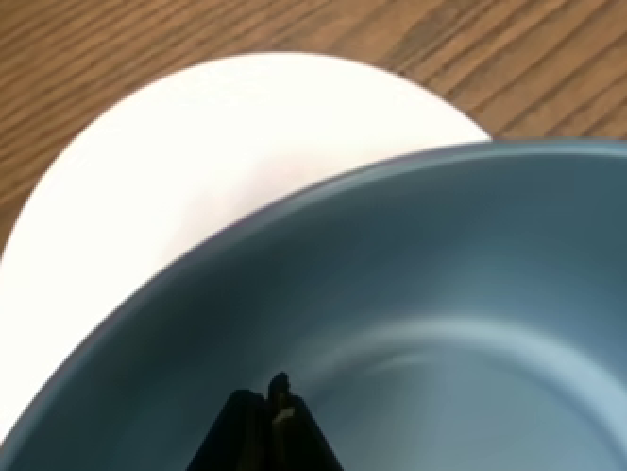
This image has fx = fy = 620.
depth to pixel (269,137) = 15.7 centimetres.
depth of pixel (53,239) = 15.4 centimetres.
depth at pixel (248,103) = 15.9 centimetres.
